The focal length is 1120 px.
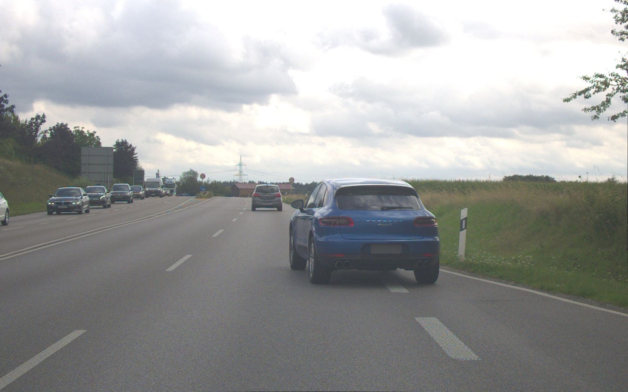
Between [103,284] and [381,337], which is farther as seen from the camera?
[103,284]

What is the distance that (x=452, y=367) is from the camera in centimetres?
921

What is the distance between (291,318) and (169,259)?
943cm

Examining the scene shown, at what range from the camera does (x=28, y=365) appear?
9228 millimetres

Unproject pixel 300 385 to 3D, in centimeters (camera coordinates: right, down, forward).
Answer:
(-9, 144, 834)

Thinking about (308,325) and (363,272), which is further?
(363,272)

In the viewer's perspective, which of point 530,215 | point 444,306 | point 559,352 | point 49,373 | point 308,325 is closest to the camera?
point 49,373

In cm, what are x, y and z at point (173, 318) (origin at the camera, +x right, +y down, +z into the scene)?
(-153, 139, 1234)

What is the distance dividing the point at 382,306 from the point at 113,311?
326 cm

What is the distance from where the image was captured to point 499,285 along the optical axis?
667 inches

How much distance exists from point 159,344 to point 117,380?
1.81 metres

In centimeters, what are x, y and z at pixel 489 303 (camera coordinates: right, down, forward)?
(228, 143, 1441)

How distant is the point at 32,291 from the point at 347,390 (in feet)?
28.3

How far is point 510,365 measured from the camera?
370 inches

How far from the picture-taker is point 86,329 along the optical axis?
11494mm

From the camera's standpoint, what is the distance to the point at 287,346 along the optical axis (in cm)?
1037

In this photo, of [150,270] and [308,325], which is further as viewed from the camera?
[150,270]

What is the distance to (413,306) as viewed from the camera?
45.3 feet

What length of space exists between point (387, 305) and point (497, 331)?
2.55 metres

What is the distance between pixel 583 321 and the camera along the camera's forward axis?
1253 centimetres

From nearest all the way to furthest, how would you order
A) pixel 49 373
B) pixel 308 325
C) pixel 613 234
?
pixel 49 373 → pixel 308 325 → pixel 613 234

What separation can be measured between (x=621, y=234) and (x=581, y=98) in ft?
9.58

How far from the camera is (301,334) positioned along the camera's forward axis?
11264mm
